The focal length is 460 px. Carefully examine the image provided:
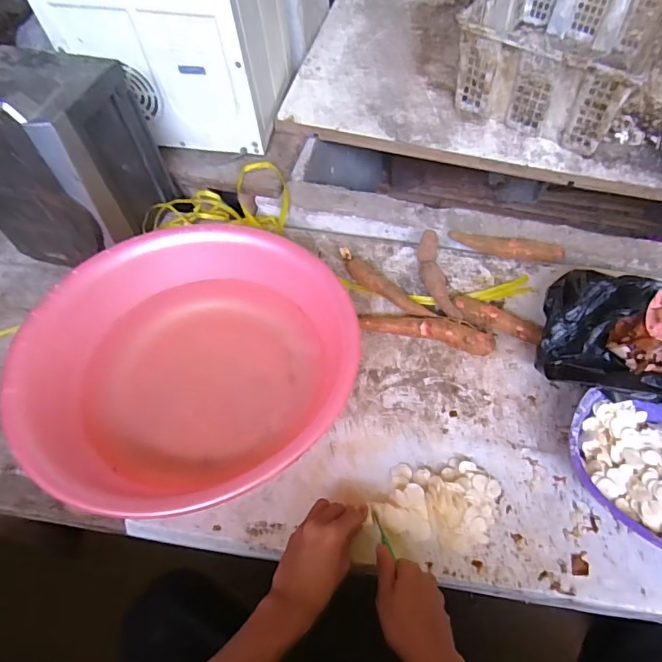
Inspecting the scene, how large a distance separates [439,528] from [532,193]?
1.47 meters

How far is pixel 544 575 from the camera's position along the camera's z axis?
1.660ft

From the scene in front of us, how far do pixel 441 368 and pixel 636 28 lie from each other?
99.8 cm

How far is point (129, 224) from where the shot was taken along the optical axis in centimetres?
81.1

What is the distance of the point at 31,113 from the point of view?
26.63 inches

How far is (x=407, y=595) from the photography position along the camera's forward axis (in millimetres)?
449

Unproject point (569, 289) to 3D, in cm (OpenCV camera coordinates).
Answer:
(36.5, -6.2, 67.2)

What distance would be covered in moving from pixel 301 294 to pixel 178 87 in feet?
1.48

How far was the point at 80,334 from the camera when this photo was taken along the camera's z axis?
68.2 cm

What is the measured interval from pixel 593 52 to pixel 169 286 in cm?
114.5

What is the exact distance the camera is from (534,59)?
835 mm

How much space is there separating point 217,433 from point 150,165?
0.49 m

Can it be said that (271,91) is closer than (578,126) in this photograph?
No

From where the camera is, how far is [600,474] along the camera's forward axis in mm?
527

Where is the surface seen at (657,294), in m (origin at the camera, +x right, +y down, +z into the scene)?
(0.440, -0.048, 0.579)

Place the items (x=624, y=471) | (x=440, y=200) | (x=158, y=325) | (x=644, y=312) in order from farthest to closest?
1. (x=440, y=200)
2. (x=158, y=325)
3. (x=644, y=312)
4. (x=624, y=471)

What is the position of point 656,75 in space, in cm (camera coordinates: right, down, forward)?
(76.6, -59.4, 106.4)

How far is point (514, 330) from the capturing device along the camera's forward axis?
70.1 centimetres

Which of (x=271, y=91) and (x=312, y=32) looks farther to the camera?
(x=312, y=32)

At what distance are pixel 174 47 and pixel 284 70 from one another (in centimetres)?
28.4

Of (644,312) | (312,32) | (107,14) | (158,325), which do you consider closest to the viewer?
(644,312)

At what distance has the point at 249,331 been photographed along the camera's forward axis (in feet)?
2.43

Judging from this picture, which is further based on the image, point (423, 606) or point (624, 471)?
point (624, 471)
